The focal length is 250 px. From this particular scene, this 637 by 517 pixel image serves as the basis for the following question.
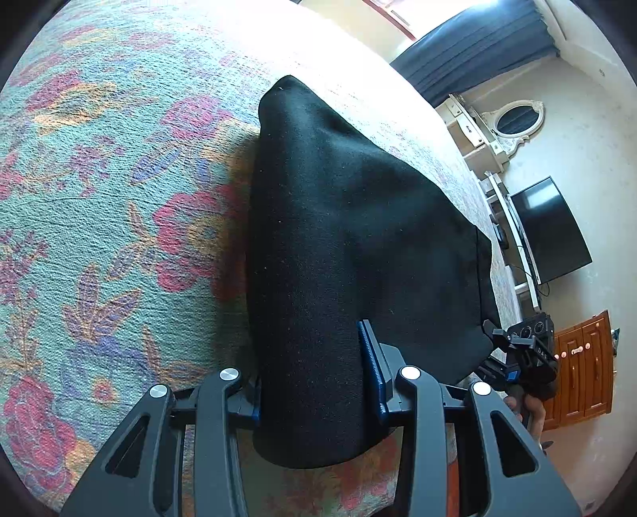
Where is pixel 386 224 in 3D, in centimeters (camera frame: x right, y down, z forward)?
(4.8, -3.0, 16.9)

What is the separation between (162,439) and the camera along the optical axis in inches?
1.78

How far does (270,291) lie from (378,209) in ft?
0.356

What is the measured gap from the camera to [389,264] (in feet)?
0.515

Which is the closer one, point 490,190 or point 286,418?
point 286,418

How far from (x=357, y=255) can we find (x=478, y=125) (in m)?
3.159

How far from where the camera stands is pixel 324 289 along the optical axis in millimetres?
102

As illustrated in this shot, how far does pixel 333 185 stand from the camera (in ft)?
0.464

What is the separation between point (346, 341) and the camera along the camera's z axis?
0.098 m

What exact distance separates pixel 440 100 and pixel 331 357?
3.567 meters

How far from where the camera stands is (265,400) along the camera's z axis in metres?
0.077

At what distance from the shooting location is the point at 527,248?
1305 mm

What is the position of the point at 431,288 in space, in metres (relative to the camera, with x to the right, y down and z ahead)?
(0.093, 0.019, 0.188)

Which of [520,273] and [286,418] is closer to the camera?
[286,418]

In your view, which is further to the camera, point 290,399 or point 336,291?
point 336,291

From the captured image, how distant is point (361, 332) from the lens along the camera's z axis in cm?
10.7
